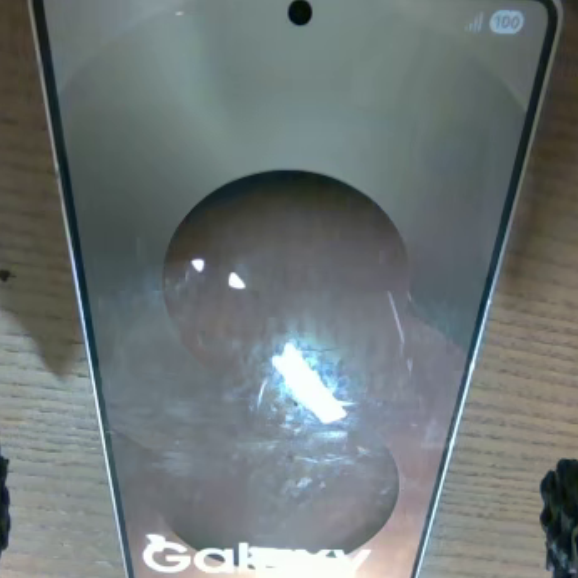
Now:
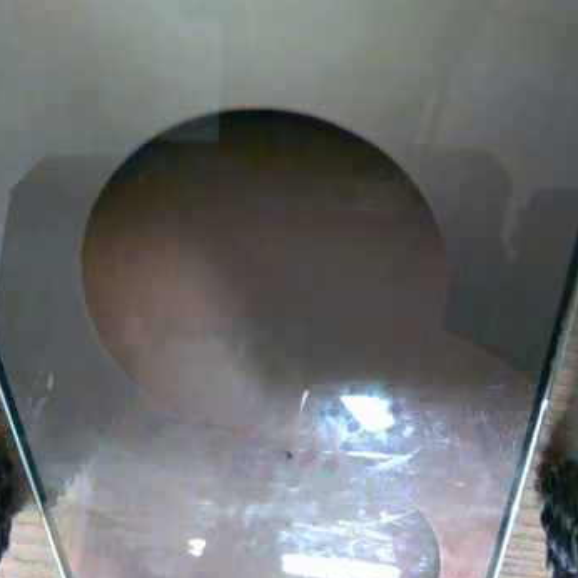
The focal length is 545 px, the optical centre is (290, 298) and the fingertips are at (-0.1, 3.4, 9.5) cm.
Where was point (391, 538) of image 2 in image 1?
[365, 467]
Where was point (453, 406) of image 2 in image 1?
[411, 369]
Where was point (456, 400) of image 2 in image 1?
[414, 365]
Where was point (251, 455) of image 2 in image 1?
[268, 404]
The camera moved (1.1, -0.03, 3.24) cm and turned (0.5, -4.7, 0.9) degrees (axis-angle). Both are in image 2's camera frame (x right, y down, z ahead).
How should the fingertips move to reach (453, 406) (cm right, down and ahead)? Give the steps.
In image 1: (411, 369)
Lens distortion: small
Without the rotation = (411, 369) rotated by (-0.5, 4.7, -0.9) degrees = (460, 373)
Disparity in y = 373 − 406 = -33 px
Pixels from centre = 373 − 298 = 75 px
Depth = (focal length × move down − pixels from centre × move ahead) / disparity = (545 × (-0.03) − 75 × 3.24) / (-33) = (-16.35 − 243) / (-33) = -259.35 / (-33) = 7.9 cm
Right of the camera = (x − centre x) × depth / focal length = (453 − 290) × 7.9 / 545 = 2.4 cm
Down from the camera = (y − centre y) × depth / focal length = (406 − 298) × 7.9 / 545 = 1.6 cm
Offset = (right, down, depth) − fingertips = (2.4, 1.6, 7.9) − (-0.1, 3.4, 9.5) = (2.5, -1.8, -1.6) cm
Between the fingers? no
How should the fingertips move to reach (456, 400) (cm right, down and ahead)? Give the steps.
In image 1: (414, 365)
Lens distortion: small
Without the rotation = (414, 365) rotated by (-0.5, 4.7, -0.9) degrees = (463, 369)
Disparity in y = 369 − 400 = -31 px
Pixels from centre = 369 − 298 = 71 px
Depth = (focal length × move down − pixels from centre × move ahead) / disparity = (545 × (-0.03) − 71 × 3.24) / (-31) = (-16.35 − 230.04) / (-31) = -246.39 / (-31) = 7.9 cm
Right of the camera = (x − centre x) × depth / focal length = (456 − 290) × 7.9 / 545 = 2.4 cm
Down from the camera = (y − centre y) × depth / focal length = (400 − 298) × 7.9 / 545 = 1.5 cm
Offset = (right, down, depth) − fingertips = (2.4, 1.5, 7.9) − (-0.1, 3.4, 9.5) = (2.5, -1.9, -1.6) cm
Between the fingers? no
